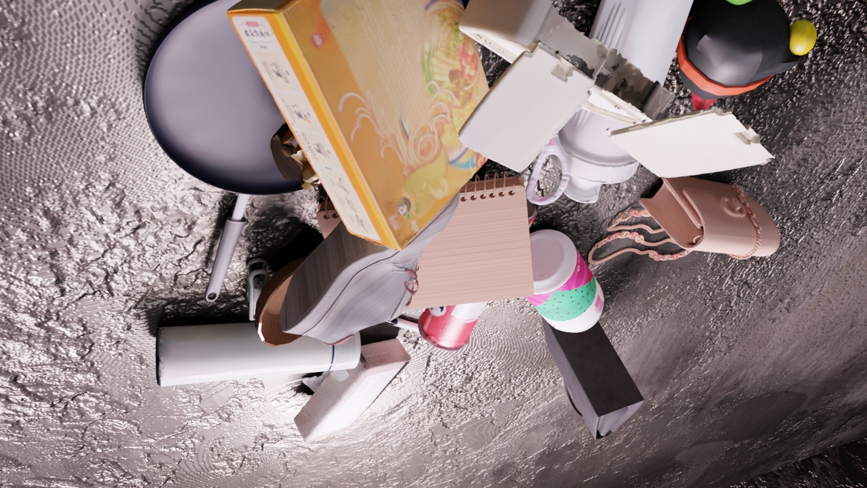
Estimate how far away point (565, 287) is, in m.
0.776
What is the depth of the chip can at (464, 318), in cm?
74.9
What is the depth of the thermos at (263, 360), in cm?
73.5
